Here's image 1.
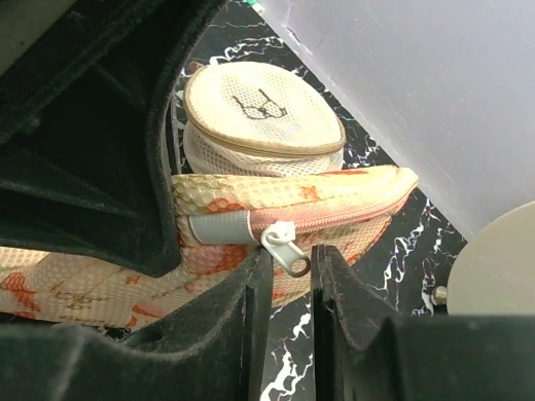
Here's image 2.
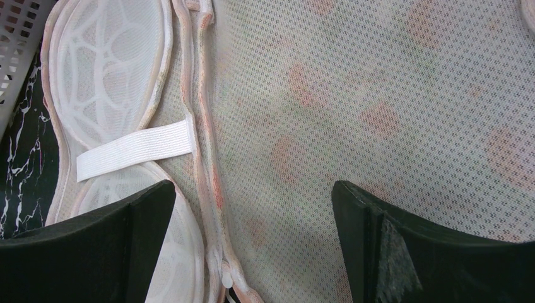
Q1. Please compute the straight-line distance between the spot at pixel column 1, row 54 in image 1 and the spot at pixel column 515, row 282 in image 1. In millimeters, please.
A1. ~453 millimeters

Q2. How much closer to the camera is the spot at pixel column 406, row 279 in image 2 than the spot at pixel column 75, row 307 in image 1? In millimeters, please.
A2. 113 millimeters

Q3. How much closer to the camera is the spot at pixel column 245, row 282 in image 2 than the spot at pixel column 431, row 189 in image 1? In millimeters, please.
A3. 489 millimeters

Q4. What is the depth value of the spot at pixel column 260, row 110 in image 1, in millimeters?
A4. ~443 millimeters

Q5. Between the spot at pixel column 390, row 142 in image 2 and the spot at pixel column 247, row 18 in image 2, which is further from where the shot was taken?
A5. the spot at pixel column 247, row 18 in image 2

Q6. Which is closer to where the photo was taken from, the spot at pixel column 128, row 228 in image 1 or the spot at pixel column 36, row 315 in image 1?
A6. the spot at pixel column 128, row 228 in image 1

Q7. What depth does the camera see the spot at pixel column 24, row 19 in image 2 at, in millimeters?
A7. ~277 millimeters

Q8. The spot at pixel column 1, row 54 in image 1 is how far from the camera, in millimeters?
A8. ~80 millimeters

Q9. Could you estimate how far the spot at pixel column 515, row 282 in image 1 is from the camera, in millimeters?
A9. ~413 millimeters

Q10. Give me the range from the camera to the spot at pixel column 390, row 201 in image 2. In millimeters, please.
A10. ~142 millimeters

